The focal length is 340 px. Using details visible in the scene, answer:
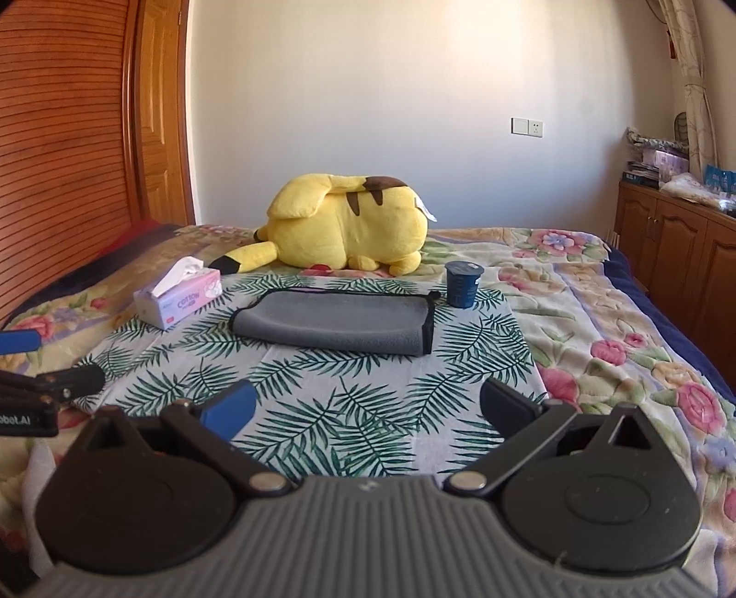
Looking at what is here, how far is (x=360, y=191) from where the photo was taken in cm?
76.5

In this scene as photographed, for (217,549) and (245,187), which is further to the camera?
(245,187)

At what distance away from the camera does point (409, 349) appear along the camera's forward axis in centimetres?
43.8

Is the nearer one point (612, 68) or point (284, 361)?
point (284, 361)

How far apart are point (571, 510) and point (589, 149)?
194.2 cm

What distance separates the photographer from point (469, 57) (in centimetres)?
132.2

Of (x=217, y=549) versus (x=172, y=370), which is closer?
(x=217, y=549)

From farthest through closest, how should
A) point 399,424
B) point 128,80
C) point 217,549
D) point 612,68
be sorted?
point 612,68, point 128,80, point 399,424, point 217,549

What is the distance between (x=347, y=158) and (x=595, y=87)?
4.682 feet

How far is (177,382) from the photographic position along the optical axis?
0.38 metres

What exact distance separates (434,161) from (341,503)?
5.758ft

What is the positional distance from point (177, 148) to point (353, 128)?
1.05 meters

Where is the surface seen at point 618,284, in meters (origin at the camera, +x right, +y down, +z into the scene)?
(0.645, -0.046, 0.715)

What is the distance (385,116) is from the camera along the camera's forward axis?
1542 millimetres

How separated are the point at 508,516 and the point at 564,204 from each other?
6.232ft

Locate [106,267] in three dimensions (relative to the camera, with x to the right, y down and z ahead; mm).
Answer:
(-693, -90, 696)

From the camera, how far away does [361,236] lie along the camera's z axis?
762mm

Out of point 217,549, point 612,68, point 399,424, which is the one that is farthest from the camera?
point 612,68

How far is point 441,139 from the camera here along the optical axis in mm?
1545

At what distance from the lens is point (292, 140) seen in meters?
1.67

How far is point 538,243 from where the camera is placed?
918 mm

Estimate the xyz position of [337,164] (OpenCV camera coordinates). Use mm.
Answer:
(-173, -727, 1696)

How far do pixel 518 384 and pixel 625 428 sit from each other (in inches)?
13.54
